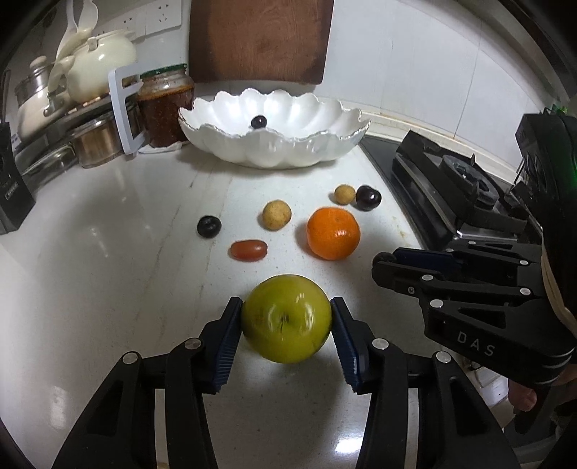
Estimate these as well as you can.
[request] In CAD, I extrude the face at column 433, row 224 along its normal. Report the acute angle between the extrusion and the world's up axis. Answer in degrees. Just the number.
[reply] 1
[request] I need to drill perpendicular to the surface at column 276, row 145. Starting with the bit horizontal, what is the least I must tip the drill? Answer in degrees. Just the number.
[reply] 25
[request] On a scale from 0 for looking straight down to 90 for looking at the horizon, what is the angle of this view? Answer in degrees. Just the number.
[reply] 44
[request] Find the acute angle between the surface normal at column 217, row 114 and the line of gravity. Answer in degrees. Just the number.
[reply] 57
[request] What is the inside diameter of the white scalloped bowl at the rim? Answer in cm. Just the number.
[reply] 27
